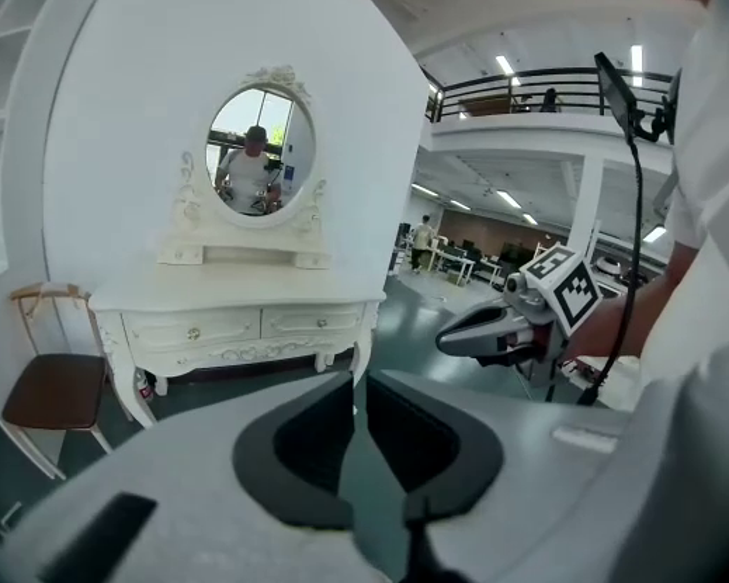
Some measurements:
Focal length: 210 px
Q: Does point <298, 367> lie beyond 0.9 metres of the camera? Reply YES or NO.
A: YES.
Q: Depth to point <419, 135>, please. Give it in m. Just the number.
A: 1.221
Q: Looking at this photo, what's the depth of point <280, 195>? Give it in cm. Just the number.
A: 92.6
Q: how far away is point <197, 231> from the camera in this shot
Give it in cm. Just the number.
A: 74.0
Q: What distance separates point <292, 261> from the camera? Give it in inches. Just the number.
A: 38.5
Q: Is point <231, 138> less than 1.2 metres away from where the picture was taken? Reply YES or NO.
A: YES.
